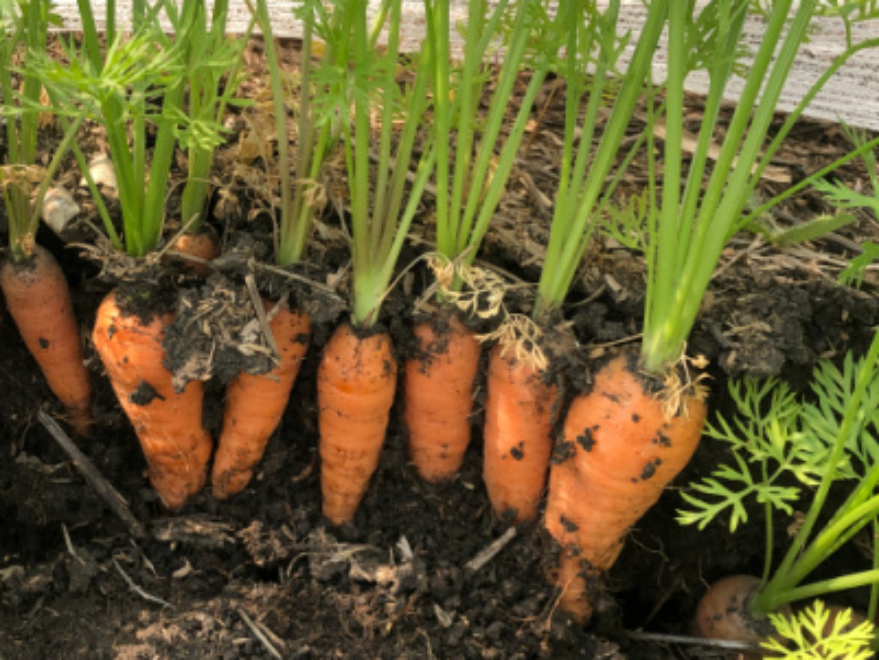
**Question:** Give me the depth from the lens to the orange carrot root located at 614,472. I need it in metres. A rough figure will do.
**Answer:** 0.73 metres

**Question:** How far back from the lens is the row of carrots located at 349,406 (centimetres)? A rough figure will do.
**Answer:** 75 centimetres

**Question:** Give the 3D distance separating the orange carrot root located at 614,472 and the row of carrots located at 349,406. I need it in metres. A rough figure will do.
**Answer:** 0.12 metres

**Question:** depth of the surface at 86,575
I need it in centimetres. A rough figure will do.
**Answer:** 75 centimetres

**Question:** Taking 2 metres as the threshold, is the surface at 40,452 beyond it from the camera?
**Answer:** No

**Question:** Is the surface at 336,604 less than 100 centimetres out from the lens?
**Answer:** Yes

